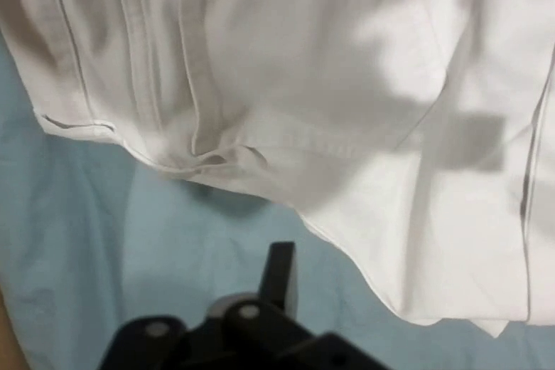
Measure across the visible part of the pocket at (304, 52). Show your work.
Actual size ~ 14.6 cm
Opposite edges: (184, 55), (437, 49)
Size in the image = sqrt((437 - 184)**2 + (55 - 49)**2) = 253 px
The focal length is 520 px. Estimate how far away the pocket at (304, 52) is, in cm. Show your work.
Depth = focal length * actual size / size in the image = 520 * 14.6 / 253 = 30.0 cm
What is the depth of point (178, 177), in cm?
35.2
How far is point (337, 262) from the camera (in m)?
0.414
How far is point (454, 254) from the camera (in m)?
0.320
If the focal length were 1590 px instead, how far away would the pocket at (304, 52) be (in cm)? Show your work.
Depth = focal length * actual size / size in the image = 1590 * 14.6 / 253 = 91.8 cm
